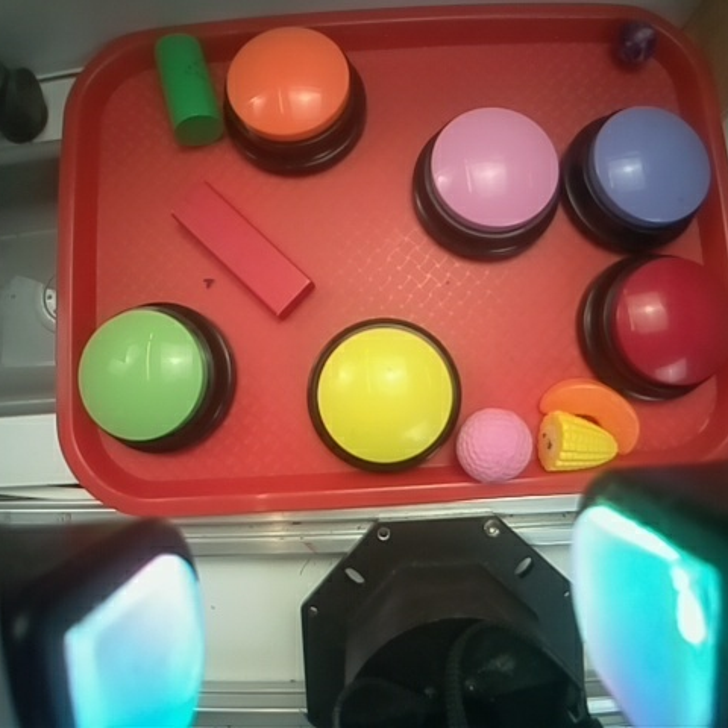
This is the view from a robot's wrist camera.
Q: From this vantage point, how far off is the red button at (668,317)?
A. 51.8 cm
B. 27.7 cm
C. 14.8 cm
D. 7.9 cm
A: B.
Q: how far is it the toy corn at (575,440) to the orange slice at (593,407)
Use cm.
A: 2.5 cm
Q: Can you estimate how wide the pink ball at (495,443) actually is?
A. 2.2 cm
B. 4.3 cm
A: B.
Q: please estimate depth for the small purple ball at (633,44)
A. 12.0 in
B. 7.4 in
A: A.
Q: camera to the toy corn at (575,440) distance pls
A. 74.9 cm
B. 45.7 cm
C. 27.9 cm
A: C.
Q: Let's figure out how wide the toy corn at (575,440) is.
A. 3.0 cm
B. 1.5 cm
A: A.
